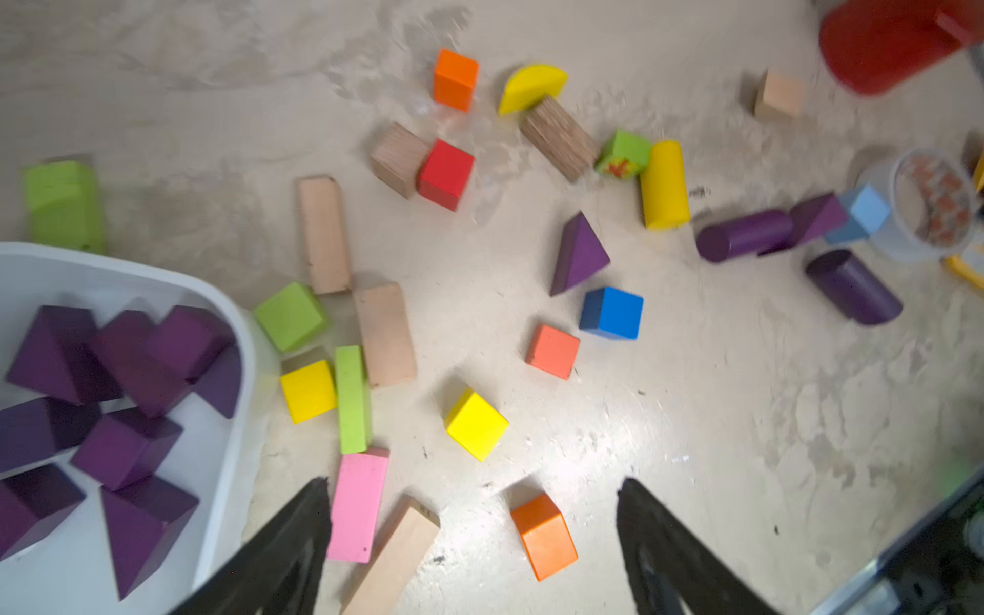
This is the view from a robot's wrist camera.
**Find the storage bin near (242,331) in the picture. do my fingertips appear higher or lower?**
The fingertips are lower in the picture.

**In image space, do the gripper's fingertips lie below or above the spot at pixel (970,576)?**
The gripper's fingertips appear above the spot at pixel (970,576) in the frame.

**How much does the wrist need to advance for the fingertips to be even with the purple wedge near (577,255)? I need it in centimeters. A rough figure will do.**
16 cm forward.

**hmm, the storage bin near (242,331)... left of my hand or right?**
That's left.

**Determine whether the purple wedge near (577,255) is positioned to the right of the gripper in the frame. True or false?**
True.

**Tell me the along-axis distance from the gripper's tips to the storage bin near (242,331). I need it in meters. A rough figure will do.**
0.08 m forward.

